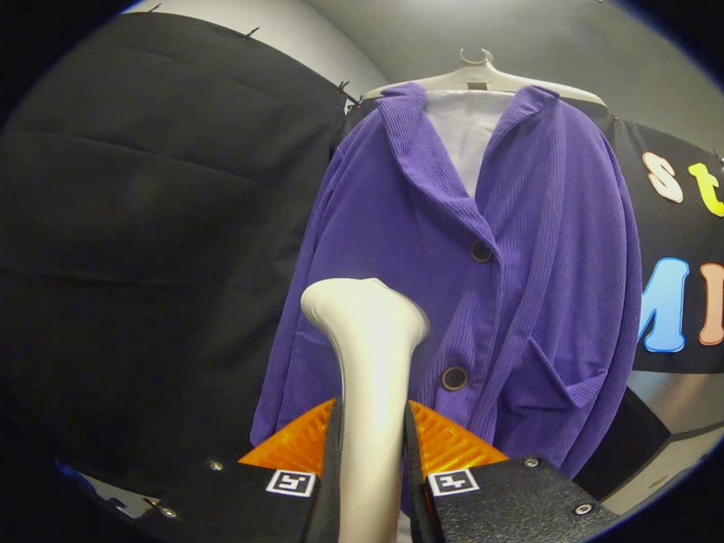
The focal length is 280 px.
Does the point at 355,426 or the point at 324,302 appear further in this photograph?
the point at 324,302

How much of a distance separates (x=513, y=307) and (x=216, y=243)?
0.747 meters

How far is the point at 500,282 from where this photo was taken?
0.196 meters

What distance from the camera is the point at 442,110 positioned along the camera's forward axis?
293 millimetres

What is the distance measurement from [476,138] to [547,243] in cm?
16.2

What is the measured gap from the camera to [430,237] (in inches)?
9.72

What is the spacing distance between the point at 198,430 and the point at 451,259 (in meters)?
0.927

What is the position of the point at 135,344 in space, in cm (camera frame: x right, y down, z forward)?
(-59.4, 21.1, 53.5)

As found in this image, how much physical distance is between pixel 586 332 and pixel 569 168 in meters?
0.174

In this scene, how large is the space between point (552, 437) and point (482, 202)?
0.828ft

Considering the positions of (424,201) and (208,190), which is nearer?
(424,201)

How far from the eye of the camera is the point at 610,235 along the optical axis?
0.586 feet

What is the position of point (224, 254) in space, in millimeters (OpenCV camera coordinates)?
(-389, -58, 736)

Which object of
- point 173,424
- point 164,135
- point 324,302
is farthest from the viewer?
point 173,424

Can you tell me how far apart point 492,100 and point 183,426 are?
110.5 centimetres

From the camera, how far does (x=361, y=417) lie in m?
0.118

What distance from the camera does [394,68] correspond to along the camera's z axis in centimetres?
219.6

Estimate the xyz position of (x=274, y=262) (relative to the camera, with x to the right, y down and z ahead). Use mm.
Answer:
(-270, -32, 848)

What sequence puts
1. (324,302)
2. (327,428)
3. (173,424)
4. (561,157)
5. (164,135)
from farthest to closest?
(173,424), (164,135), (561,157), (324,302), (327,428)

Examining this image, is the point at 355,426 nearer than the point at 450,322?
Yes

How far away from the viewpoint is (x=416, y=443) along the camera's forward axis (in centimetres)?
9.1

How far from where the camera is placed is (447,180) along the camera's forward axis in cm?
25.2

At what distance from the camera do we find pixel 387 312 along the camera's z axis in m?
0.167
